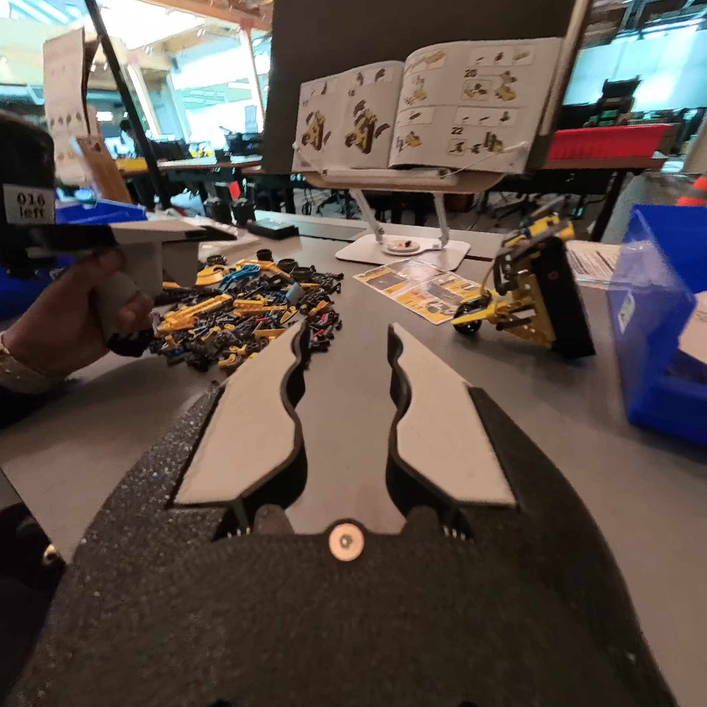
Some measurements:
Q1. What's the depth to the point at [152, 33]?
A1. about 4944 mm

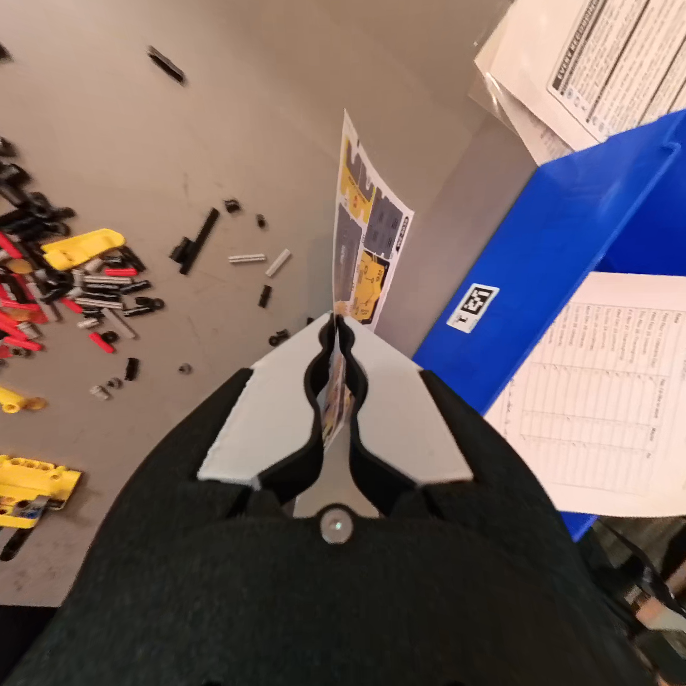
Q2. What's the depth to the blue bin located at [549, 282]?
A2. about 179 mm

